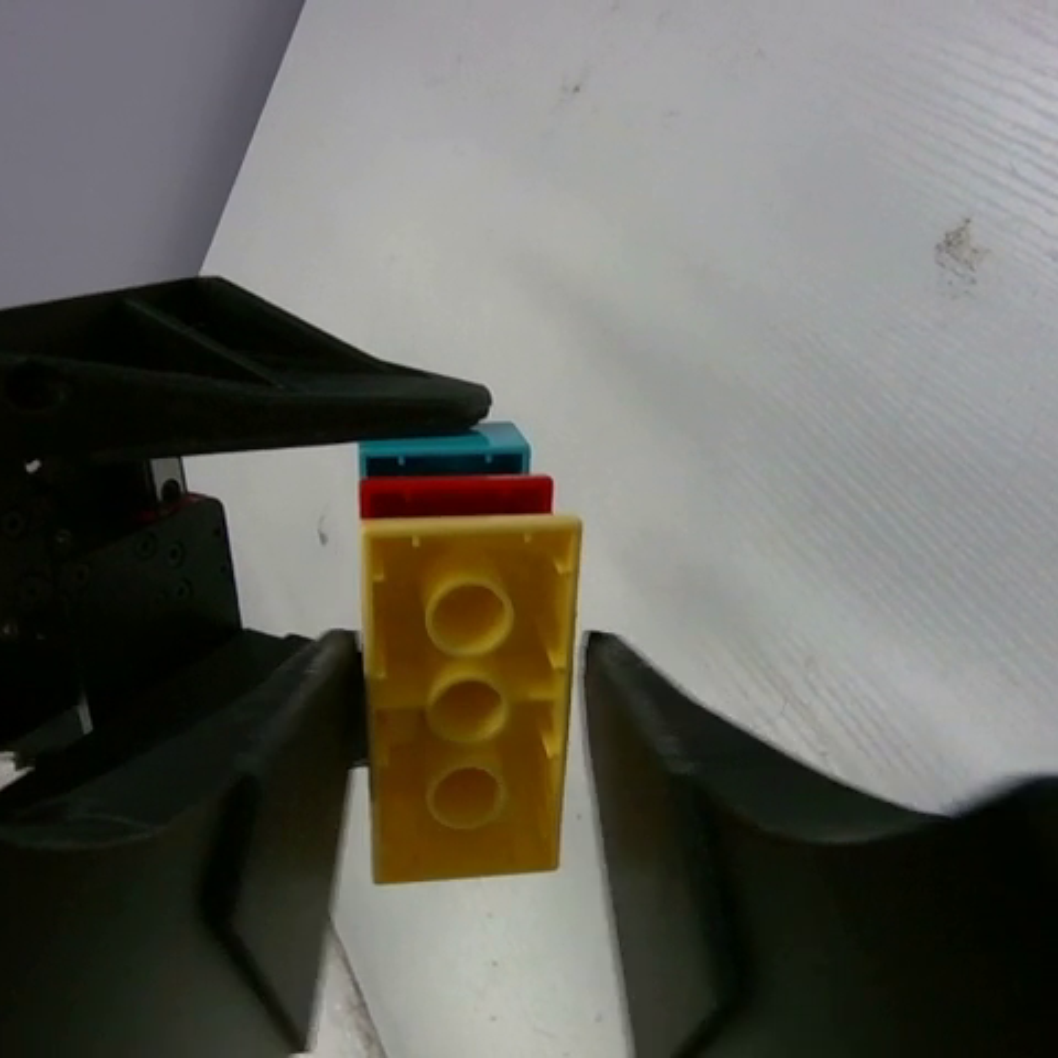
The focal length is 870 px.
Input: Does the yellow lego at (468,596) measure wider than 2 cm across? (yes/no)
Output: Yes.
